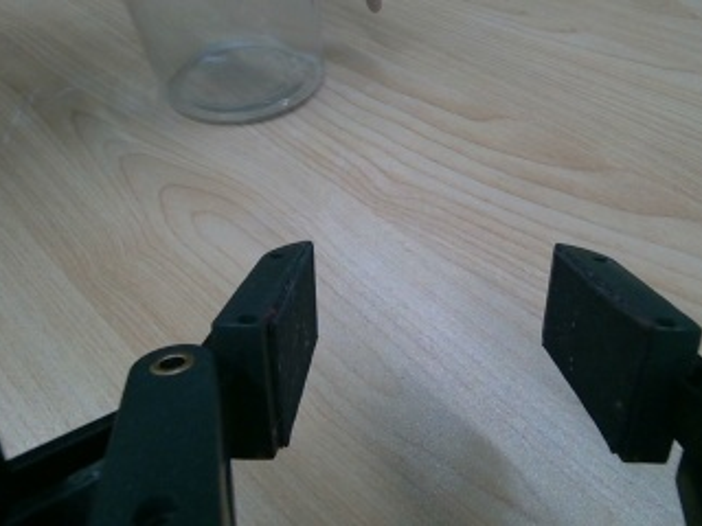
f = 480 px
| point 244,384 camera distance | 7.4 cm |
| point 422,399 depth value | 13.1 cm |
| range point 481,97 to point 463,163 | 4.9 cm |
| which farther point 264,215 or point 159,353 | Point 264,215 |
| distance from camera to point 481,97 | 22.0 cm |
| Distance (point 610,353, point 159,353) | 7.1 cm |
| point 463,163 distance from lens | 19.2 cm |
| camera depth of point 610,353 | 7.5 cm |
